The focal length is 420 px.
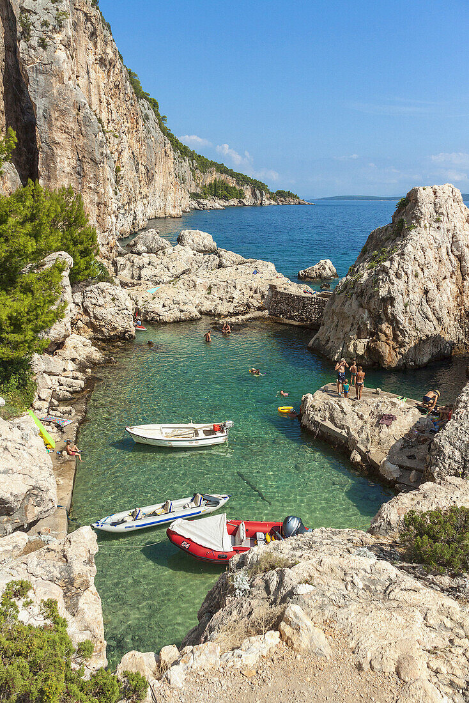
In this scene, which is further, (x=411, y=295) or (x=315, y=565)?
(x=411, y=295)

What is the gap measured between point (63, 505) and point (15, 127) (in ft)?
122

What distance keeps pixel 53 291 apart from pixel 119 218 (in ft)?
166

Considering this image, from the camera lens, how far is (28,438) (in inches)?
496

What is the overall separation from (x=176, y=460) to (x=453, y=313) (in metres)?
21.7

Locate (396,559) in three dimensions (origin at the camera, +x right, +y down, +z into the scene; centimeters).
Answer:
(330, 424, 866)

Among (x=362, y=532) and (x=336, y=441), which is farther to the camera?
(x=336, y=441)

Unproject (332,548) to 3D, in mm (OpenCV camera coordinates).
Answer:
(2079, 4178, 9008)

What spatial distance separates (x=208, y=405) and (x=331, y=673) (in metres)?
17.3

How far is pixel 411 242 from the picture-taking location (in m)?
27.6

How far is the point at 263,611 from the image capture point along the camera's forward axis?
7.28 m

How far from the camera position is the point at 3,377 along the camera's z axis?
19609 millimetres

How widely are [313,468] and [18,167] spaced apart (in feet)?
126

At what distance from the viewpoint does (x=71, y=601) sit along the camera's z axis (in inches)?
329

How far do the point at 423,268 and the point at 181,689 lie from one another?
27.3m

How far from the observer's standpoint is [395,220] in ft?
99.9

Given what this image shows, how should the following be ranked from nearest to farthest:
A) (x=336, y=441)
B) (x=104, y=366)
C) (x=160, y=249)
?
1. (x=336, y=441)
2. (x=104, y=366)
3. (x=160, y=249)

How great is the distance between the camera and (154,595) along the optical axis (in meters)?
12.0

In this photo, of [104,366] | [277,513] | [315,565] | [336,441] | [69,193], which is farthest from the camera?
[69,193]

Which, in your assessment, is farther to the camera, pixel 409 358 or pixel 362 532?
pixel 409 358

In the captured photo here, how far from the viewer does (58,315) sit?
20.7 m

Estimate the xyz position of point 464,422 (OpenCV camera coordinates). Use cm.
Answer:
(747, 231, 1379)

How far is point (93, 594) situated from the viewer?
8602 millimetres
